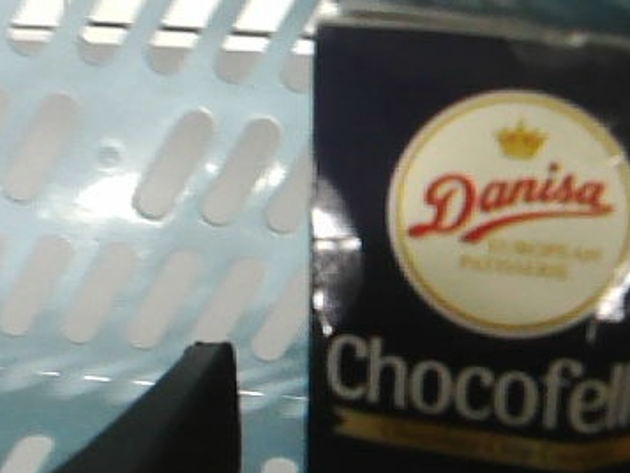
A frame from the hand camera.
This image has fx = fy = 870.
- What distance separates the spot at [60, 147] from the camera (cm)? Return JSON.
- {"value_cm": 23.9}
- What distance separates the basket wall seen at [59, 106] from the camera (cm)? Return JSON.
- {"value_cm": 23.5}
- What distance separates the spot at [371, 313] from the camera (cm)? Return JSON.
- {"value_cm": 9.0}
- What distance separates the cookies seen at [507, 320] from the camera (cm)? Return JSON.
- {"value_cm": 8.6}
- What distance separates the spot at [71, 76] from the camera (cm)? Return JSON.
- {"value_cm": 23.2}
